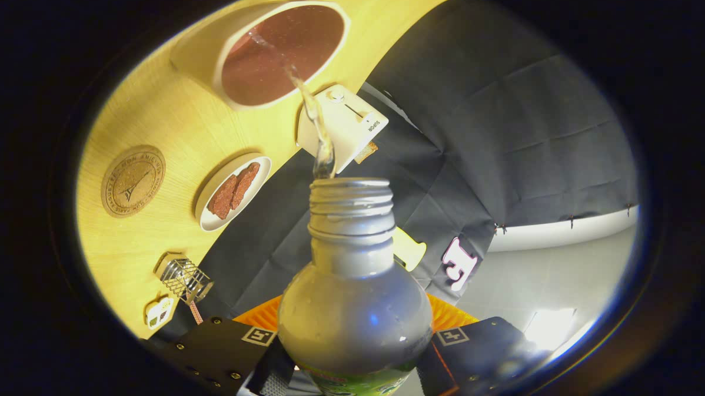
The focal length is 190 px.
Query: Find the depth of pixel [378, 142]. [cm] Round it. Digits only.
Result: 82
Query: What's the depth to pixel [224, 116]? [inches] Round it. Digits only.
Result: 7
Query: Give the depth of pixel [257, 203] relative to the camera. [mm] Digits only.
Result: 588
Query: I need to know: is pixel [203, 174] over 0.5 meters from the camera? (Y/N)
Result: N.
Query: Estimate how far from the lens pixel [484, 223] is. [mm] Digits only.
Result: 1114
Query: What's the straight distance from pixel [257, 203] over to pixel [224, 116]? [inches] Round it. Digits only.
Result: 18
